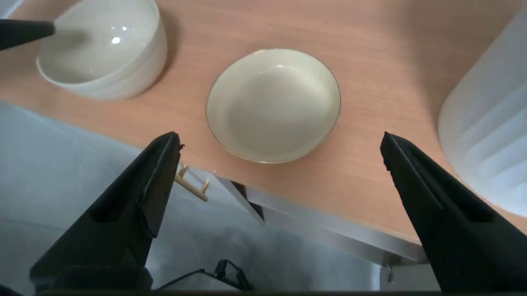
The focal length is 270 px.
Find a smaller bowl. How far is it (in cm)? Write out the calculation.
Position in the image: (273, 103)
Endpoints: (207, 105), (340, 105)
Size in the image = 340 - 207 = 133 px
True size: about 15.5 cm
Distance from the camera = focal length * true size / size in the image = 270 * 15.5 / 133 = 31.5 cm
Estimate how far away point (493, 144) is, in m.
0.197
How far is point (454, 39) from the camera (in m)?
0.346
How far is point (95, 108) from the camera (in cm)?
35.7
